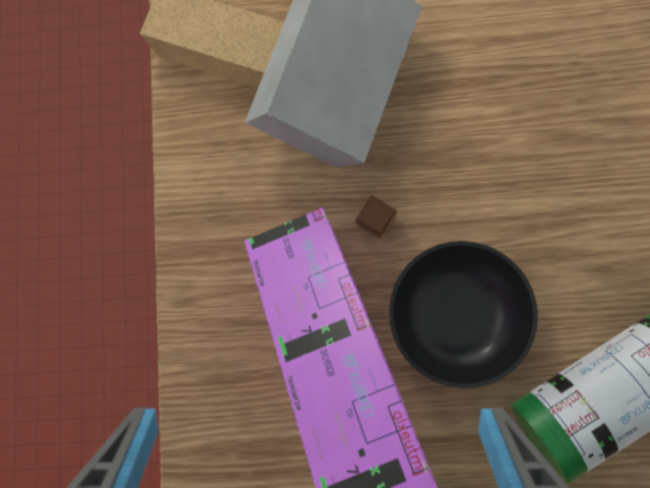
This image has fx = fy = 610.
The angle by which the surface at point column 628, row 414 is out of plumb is 77°.
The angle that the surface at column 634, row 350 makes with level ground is 46°.
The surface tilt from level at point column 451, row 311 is 0°.
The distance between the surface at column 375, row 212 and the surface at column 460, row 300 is 8.8 centimetres.
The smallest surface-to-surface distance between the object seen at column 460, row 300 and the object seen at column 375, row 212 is 2.9 centimetres.
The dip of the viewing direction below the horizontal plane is 80°.
